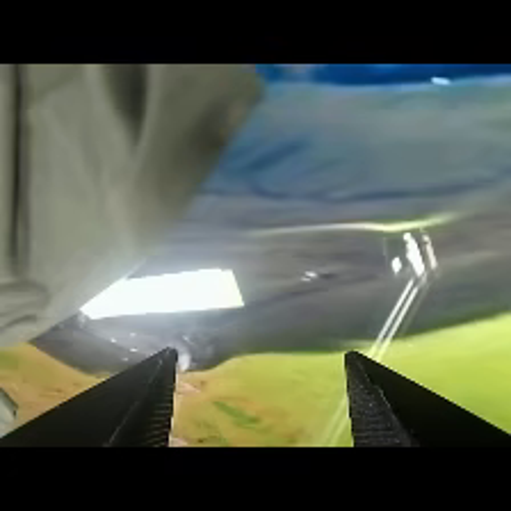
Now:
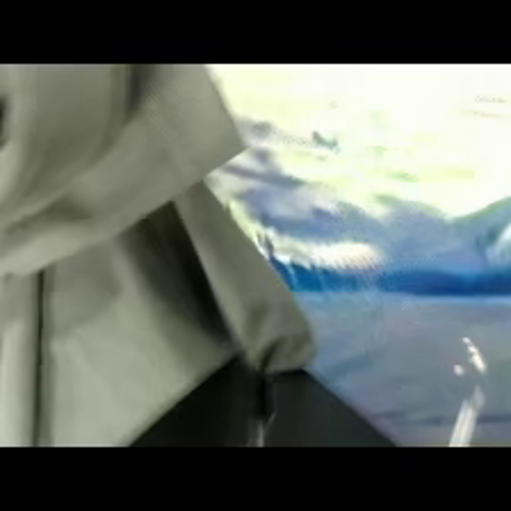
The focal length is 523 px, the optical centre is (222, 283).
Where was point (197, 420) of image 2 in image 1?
on the gripper
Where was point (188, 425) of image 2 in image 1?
on the gripper
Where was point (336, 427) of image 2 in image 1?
on the gripper
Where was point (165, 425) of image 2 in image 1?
on the gripper
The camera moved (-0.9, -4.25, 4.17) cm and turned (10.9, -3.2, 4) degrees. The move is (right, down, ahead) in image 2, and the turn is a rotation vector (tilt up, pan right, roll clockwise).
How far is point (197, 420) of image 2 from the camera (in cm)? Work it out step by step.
Same point in image 1: it moves with the camera, so can't triangulate
Depth ~ 10.9 cm
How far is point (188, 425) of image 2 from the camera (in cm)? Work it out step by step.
Same point in image 1: it moves with the camera, so can't triangulate
Depth ~ 10.8 cm
